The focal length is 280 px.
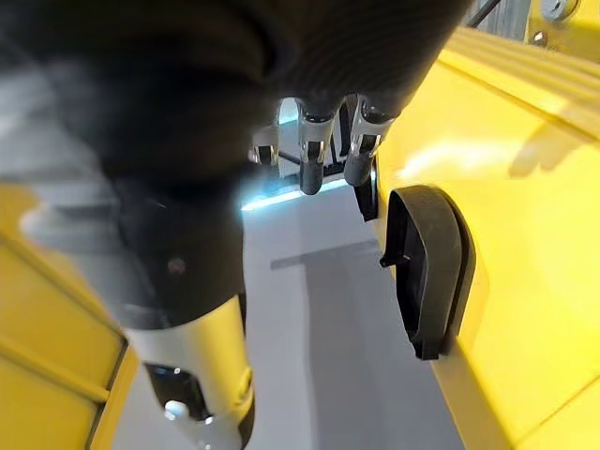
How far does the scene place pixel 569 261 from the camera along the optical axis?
0.196 meters

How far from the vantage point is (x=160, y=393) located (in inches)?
2.98

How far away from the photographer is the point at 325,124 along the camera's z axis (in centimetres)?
15.5

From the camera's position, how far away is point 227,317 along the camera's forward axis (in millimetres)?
70

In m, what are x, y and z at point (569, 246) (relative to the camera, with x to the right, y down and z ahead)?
(0.193, 0.007, 0.194)

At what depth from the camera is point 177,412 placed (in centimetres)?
8.3

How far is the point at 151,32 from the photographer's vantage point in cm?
4.1

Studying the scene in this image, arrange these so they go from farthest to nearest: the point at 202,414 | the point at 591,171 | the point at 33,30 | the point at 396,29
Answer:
1. the point at 591,171
2. the point at 202,414
3. the point at 396,29
4. the point at 33,30

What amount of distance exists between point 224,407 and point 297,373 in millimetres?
786

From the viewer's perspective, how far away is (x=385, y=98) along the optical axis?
3.42 inches

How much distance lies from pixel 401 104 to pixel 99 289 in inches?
4.11

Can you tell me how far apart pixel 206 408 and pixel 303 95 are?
0.088m

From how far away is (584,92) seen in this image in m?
0.176

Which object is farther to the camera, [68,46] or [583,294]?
[583,294]

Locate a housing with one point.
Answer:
[427, 272]

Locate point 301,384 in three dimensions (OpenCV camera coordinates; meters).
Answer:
(0.026, 0.401, 0.765)

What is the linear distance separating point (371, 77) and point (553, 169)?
208mm

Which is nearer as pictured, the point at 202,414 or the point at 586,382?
the point at 202,414
